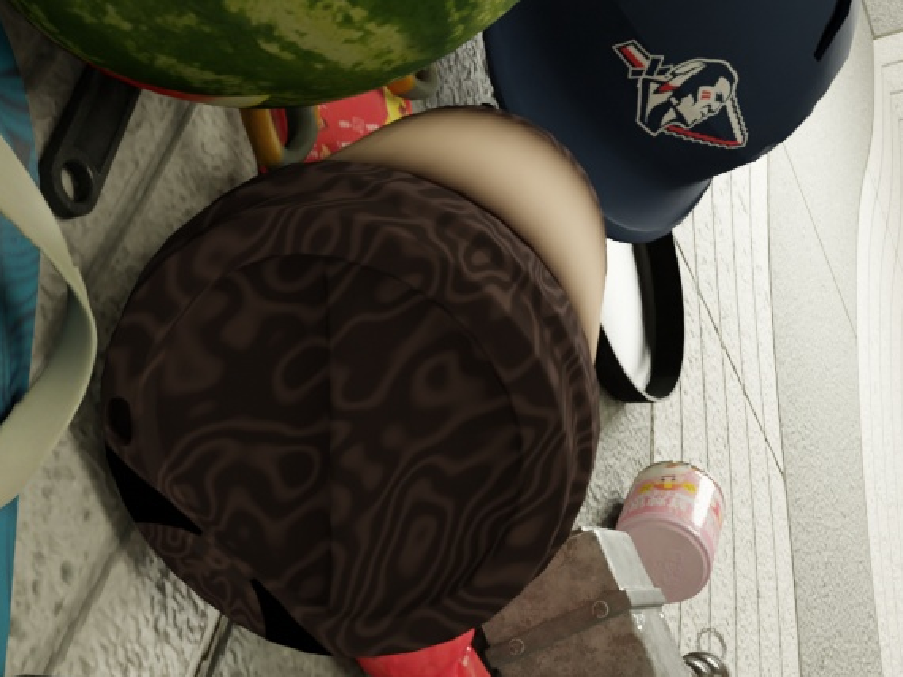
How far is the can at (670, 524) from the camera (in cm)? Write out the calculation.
Endpoints: (670, 461), (670, 603)
Real span ≈ 9.4 cm
Span in the image = 603 - 461 = 142 px
Focal length ≈ 1450 px
Depth = focal length × real span / span in the image = 1450 × 9.4 / 142 = 96.0 cm
